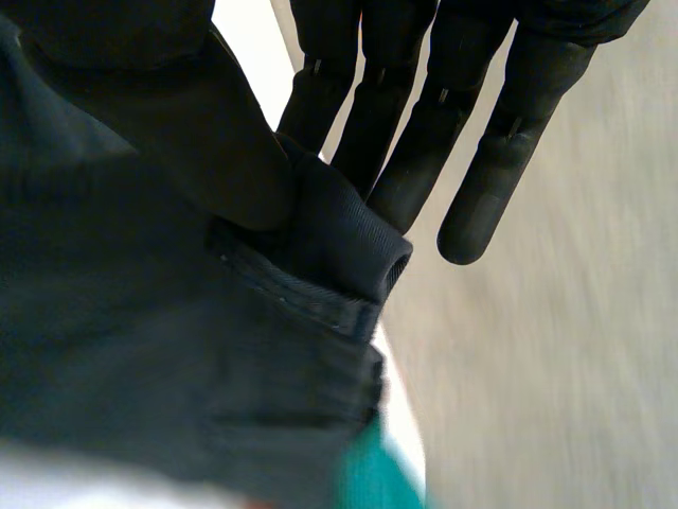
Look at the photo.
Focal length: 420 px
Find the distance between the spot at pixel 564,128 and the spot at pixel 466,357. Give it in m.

0.352

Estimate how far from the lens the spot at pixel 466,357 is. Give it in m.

0.628

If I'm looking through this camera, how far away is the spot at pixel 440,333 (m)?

0.641

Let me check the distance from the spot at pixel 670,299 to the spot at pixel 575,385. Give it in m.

0.163

